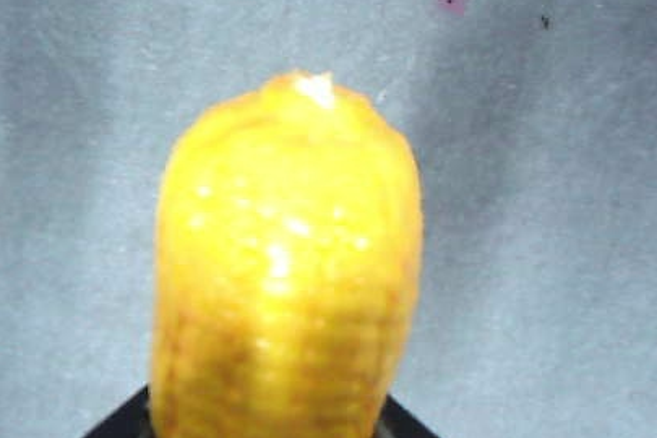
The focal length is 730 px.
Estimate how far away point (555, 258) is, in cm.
28.4
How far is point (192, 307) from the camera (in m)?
0.10
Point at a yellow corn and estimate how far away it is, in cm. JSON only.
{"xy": [291, 223], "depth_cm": 9.3}
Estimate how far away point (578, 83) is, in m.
0.28
